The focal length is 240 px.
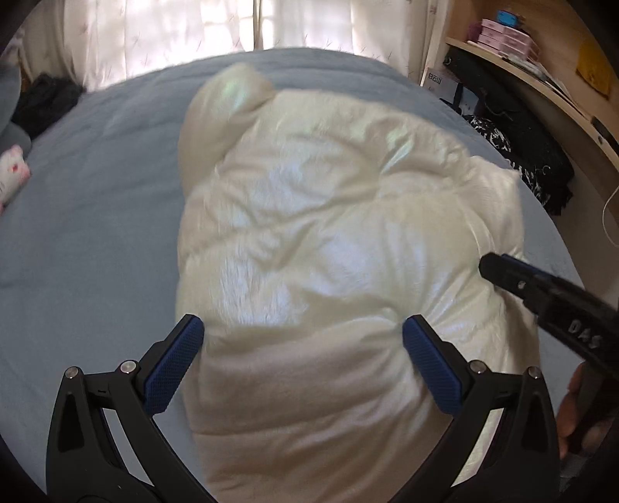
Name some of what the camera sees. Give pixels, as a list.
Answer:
- hood (228, 100)
- puffy cream jacket (333, 248)
- blue bedspread (86, 217)

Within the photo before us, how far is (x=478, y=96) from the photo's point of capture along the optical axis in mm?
836

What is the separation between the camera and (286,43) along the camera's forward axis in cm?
100.3

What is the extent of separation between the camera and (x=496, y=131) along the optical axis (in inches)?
31.55

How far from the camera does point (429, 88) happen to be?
112.5cm

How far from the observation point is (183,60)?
37.56 inches
